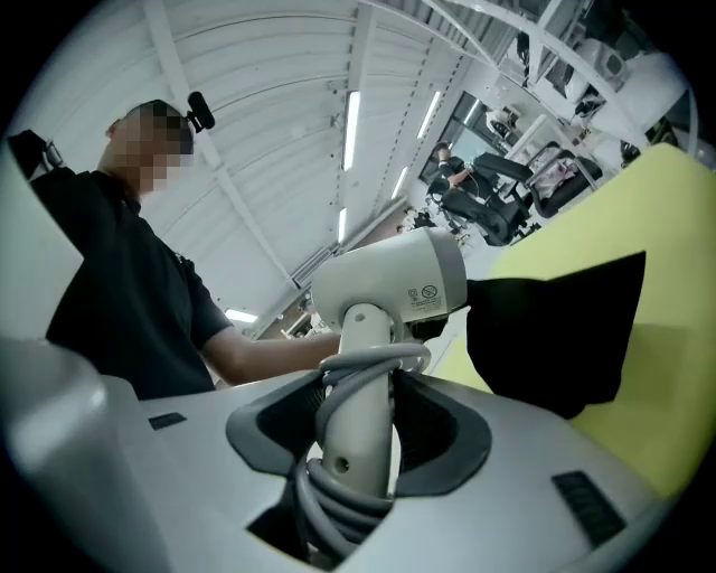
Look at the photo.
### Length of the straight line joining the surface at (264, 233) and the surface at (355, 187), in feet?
I get 7.7 ft.

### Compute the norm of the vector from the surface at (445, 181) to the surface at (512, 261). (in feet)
Around 3.6 ft, point to point.

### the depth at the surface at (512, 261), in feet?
The depth is 1.4 ft.

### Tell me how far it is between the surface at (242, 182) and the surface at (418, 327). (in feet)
It's about 7.8 ft.

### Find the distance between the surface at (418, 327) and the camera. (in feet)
It's 0.8 ft away.

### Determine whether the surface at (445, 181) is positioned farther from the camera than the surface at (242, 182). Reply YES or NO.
NO

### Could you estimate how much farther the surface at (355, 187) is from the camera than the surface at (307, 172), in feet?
That's about 4.4 ft.

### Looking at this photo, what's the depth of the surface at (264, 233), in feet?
I'd estimate 8.3 ft.

